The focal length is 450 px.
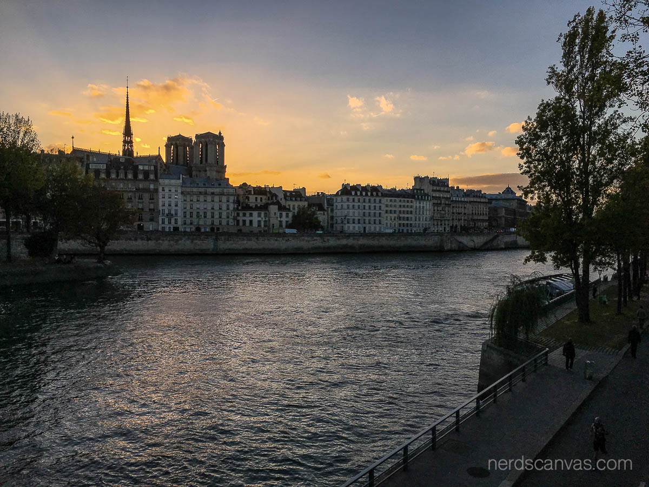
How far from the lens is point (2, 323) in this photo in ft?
114

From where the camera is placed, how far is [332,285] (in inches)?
2265

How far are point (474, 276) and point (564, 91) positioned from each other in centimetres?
4336

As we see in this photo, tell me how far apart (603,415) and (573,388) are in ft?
6.00

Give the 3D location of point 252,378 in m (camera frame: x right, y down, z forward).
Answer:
(-3.81, 7.12, 23.75)

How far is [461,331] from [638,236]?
13.2m

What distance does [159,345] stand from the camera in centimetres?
2977

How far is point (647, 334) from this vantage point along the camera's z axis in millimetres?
26594

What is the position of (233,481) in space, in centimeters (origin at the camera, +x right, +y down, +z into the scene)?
(-301, 788, 1488)

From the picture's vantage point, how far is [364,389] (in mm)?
22172

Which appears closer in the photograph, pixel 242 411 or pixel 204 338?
pixel 242 411

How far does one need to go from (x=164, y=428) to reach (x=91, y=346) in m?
13.7

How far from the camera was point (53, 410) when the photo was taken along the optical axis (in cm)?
1978

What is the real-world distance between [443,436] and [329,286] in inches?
1723

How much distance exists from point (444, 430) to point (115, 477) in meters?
10.9

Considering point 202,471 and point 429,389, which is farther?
point 429,389

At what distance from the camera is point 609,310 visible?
106 feet

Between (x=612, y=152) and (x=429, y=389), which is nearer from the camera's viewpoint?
(x=429, y=389)

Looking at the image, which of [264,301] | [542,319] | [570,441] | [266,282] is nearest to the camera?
[570,441]

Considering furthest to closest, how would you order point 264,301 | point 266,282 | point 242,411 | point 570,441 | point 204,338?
point 266,282, point 264,301, point 204,338, point 242,411, point 570,441

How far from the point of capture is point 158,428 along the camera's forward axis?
724 inches

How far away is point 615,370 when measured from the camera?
64.6 feet

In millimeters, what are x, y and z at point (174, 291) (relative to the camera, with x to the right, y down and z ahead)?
(-16991, 5480, 50938)
